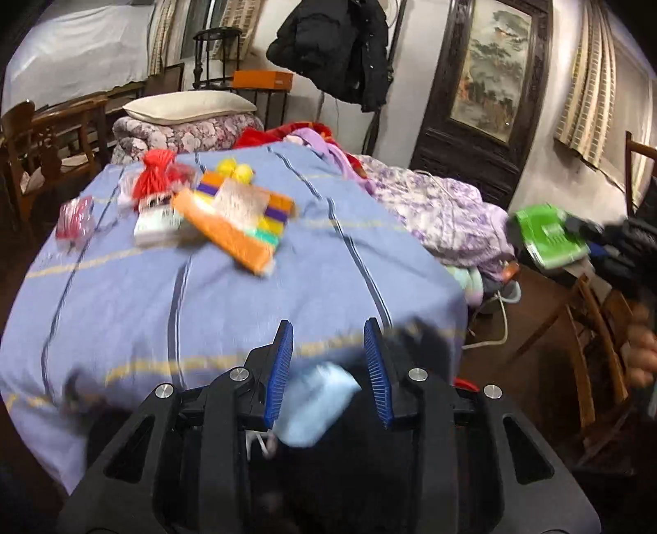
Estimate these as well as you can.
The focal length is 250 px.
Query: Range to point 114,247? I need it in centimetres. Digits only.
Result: 19.1
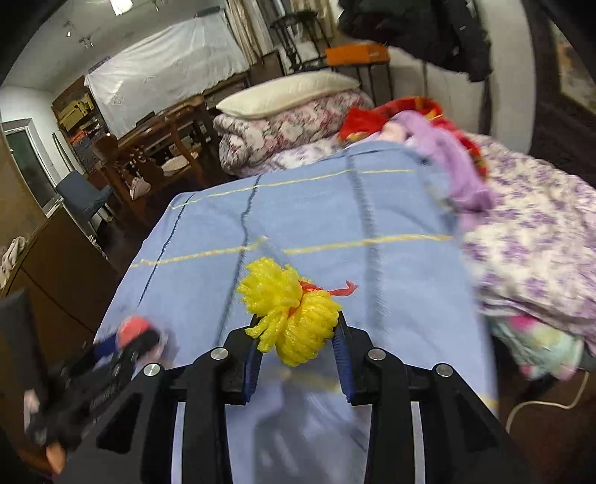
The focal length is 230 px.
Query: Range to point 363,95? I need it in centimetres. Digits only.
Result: 101.8
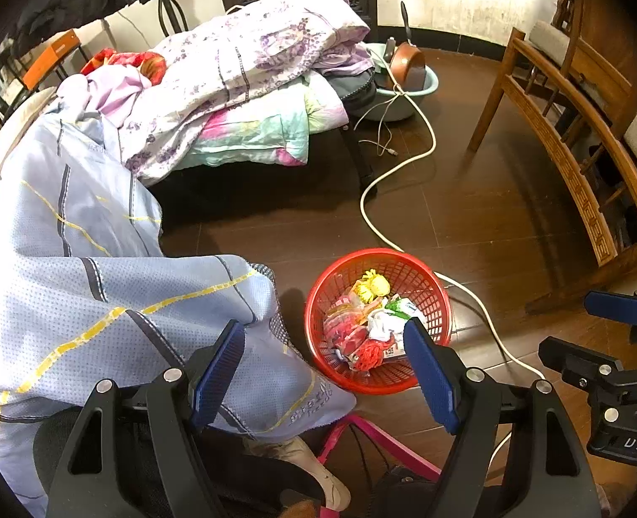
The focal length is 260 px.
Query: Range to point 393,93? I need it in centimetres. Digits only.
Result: 55.0
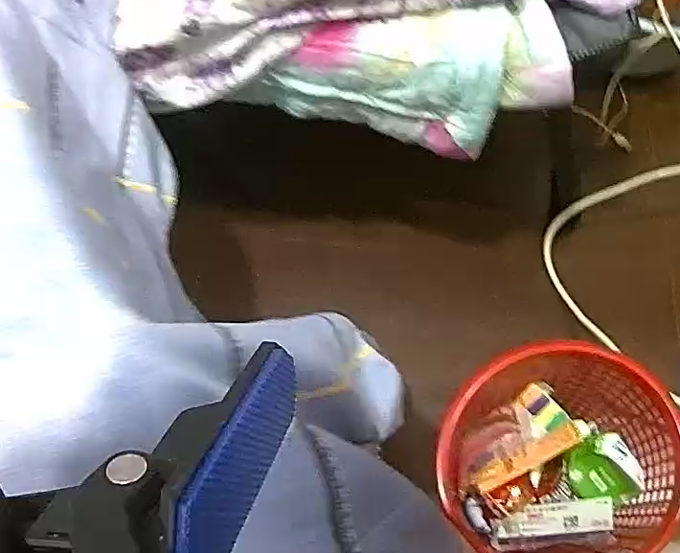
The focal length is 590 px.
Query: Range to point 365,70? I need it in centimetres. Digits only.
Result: 47.2
